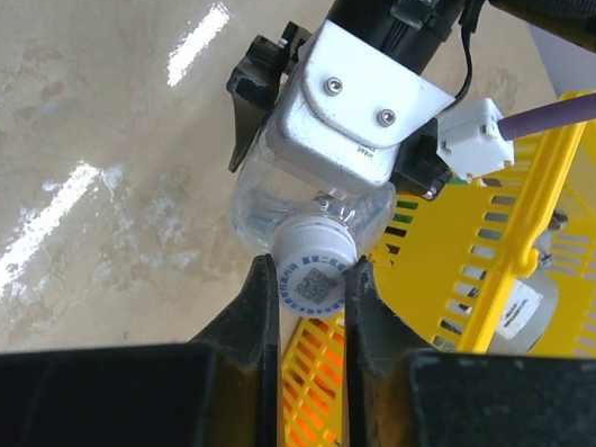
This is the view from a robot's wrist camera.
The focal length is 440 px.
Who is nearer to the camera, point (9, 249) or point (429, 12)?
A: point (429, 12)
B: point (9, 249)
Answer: A
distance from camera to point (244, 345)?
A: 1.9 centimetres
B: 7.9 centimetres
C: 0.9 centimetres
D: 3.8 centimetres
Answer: B
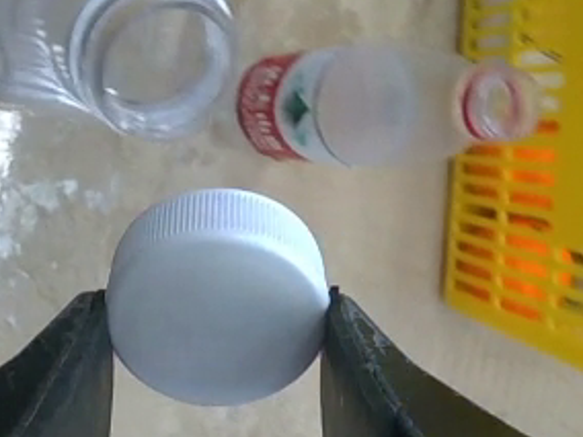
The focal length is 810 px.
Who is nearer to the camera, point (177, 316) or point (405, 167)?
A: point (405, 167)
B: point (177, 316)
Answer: B
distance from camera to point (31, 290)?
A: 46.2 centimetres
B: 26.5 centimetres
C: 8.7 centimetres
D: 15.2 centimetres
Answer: A
